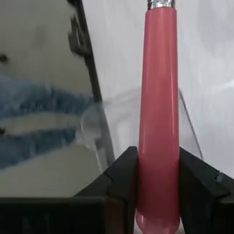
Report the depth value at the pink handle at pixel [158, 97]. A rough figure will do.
9 cm
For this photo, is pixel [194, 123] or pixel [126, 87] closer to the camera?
pixel [194, 123]
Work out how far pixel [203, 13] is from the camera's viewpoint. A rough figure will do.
39 cm
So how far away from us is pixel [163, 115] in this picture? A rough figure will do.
9 cm
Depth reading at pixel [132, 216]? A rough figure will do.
7 cm
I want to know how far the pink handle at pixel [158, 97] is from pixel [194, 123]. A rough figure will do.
32 cm
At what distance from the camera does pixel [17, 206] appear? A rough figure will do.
4 cm
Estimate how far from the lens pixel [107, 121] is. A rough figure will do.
46 cm
